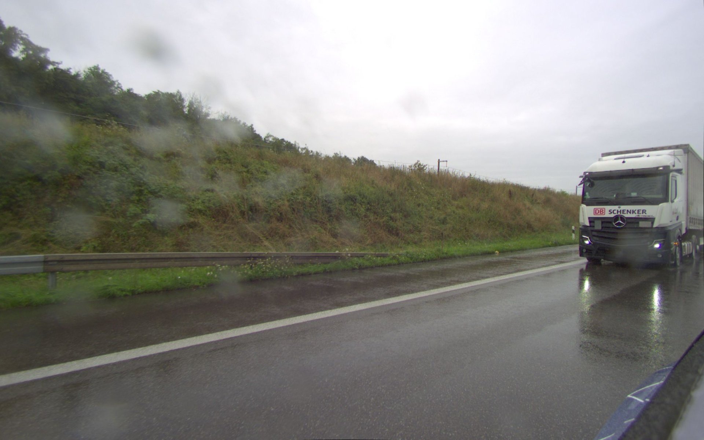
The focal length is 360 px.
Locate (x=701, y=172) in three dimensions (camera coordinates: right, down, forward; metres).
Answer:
(13.47, -1.57, 13.85)

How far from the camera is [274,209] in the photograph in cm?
1435

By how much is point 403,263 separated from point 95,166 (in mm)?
10649

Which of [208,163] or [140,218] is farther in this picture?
[208,163]

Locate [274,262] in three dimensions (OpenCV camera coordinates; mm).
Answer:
(-1891, 1165, 9509)

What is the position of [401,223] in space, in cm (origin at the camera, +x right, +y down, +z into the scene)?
(271, 35, 1826)

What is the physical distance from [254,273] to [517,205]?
81.2 feet

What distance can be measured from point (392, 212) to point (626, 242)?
9.38 metres

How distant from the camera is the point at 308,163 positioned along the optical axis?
19482mm

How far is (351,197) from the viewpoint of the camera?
18.1 metres

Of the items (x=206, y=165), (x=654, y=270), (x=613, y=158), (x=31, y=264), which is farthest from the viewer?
(x=206, y=165)

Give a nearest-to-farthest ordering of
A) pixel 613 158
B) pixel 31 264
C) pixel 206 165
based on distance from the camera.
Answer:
pixel 31 264 → pixel 613 158 → pixel 206 165

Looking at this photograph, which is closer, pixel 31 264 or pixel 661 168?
pixel 31 264

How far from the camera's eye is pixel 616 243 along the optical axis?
11.8 m

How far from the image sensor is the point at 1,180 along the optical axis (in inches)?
381

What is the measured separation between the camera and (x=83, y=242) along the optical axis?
9576mm

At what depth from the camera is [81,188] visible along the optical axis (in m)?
11.0

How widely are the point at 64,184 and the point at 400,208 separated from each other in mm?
14214

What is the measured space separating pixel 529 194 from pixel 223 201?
3019 centimetres

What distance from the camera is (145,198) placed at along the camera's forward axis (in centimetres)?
1176

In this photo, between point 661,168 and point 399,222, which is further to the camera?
point 399,222

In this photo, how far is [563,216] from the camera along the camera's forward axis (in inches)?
1282

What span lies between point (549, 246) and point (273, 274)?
54.3 feet
